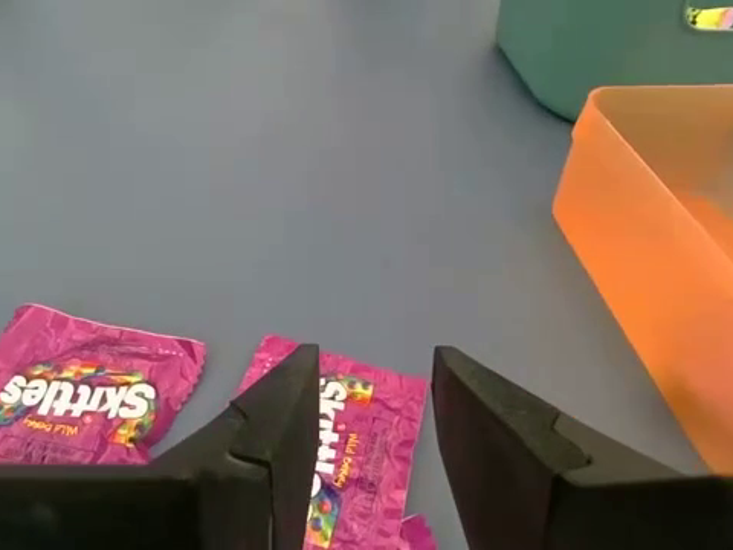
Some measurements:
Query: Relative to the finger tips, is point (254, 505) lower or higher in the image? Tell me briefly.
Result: In the image, point (254, 505) appears lower than the finger tips.
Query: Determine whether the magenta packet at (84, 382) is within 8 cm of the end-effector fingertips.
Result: No.
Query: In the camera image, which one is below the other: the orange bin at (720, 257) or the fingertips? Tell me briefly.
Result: The fingertips appear below the orange bin at (720, 257) in the camera image.
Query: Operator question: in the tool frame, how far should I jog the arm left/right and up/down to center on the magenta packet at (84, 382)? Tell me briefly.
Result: Go 10.5 cm to the left and 4.8 cm down.
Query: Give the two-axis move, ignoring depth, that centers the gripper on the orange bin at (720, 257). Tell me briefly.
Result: Roughly 12.3 cm to the right and 0.2 cm up.
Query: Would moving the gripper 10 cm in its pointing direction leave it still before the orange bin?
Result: No.
